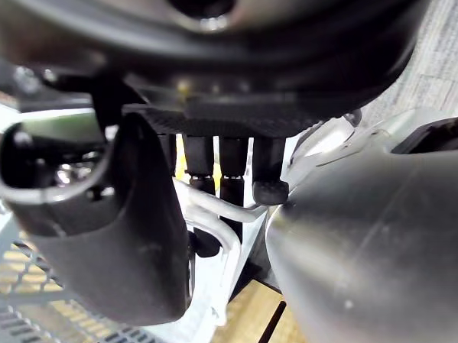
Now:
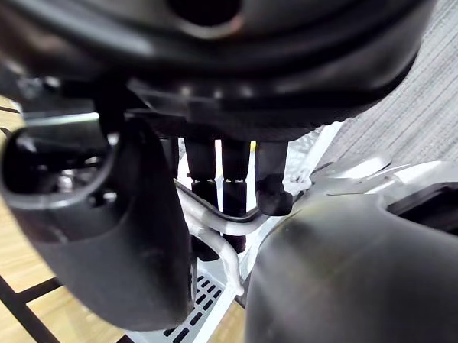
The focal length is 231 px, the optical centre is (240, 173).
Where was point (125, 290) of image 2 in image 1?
on the gripper
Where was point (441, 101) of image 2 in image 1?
hidden
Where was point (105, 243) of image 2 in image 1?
on the gripper
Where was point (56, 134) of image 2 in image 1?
moved
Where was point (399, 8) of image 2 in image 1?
on the gripper
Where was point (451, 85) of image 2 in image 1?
hidden
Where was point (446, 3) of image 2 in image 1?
out of view
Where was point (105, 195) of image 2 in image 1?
moved
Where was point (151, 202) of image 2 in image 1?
on the gripper
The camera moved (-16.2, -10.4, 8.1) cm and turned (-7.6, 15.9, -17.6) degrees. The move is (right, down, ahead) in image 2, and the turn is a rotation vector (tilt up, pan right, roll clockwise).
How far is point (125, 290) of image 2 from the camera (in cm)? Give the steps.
In image 1: it moves with the camera, so can't triangulate
Depth by eye ≈ 5.8 cm
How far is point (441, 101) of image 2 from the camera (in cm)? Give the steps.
In image 1: hidden, so can't triangulate
Depth by eye ≈ 54.7 cm
